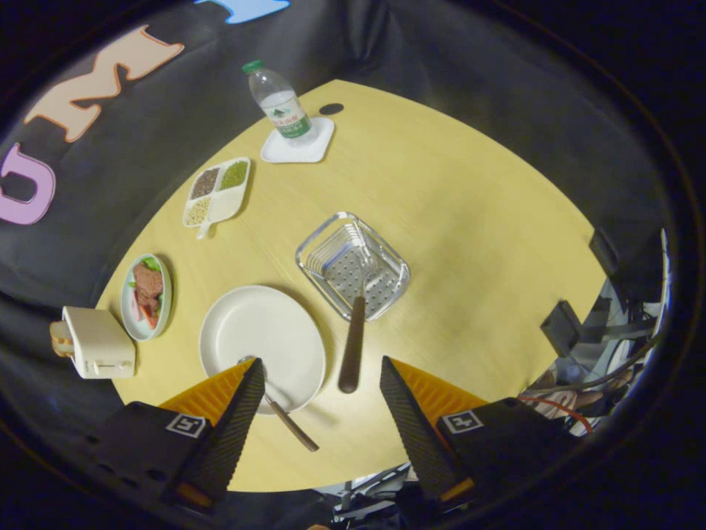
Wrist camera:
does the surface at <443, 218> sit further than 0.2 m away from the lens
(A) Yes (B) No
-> A
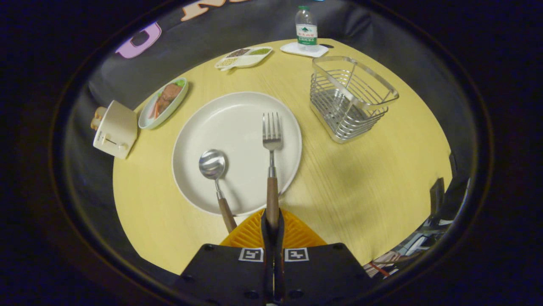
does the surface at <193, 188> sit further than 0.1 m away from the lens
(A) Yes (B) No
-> A
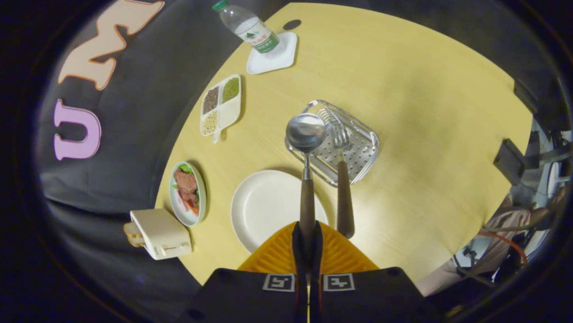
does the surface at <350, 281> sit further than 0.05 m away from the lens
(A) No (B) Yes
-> B
